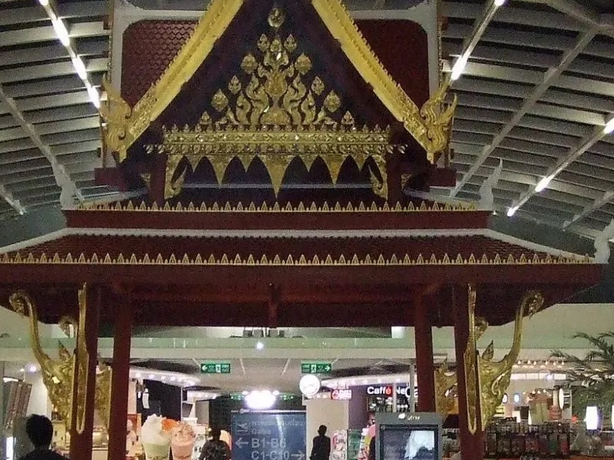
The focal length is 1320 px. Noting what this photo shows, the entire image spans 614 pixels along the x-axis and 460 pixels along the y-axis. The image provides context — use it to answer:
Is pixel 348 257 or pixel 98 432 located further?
pixel 98 432

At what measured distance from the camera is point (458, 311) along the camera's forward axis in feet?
60.7

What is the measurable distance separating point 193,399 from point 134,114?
169ft

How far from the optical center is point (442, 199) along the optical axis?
20.2m

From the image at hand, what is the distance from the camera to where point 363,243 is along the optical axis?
712 inches

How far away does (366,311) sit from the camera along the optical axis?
22587 mm

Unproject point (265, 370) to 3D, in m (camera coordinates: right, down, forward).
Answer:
(-1.72, 5.75, 54.00)

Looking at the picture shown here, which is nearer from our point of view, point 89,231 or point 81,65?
point 89,231

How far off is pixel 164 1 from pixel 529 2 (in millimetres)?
10014

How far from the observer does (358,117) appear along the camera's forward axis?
20305 millimetres

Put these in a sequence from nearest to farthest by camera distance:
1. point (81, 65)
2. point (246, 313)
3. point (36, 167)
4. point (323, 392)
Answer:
point (246, 313) → point (81, 65) → point (36, 167) → point (323, 392)

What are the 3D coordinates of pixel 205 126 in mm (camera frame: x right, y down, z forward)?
(-1531, -1548, 19910)

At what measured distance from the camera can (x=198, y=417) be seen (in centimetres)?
6883

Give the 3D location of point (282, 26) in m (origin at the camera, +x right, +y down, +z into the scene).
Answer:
(-0.39, -3.11, 20.46)

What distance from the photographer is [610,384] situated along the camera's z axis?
40310 mm

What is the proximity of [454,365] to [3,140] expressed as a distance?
32.9 meters

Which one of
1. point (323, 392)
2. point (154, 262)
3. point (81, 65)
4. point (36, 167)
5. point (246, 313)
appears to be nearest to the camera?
point (154, 262)

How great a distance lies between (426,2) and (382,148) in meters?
5.17

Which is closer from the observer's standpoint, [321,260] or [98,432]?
[321,260]

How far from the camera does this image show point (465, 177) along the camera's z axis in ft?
189

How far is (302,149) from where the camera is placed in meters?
19.8

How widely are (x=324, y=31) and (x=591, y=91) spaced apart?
25597 millimetres

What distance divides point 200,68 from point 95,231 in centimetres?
328
